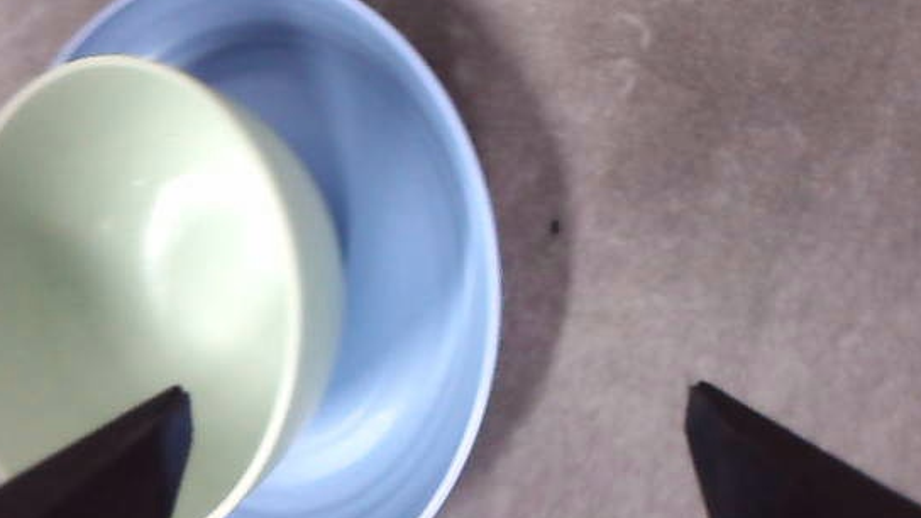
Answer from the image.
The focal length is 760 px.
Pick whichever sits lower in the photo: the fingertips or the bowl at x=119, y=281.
the fingertips
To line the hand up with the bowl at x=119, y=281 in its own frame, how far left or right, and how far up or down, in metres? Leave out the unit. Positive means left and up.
[0.115, -0.047]
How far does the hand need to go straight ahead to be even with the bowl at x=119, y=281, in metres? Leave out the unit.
0.147
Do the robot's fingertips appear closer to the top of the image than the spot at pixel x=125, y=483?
yes
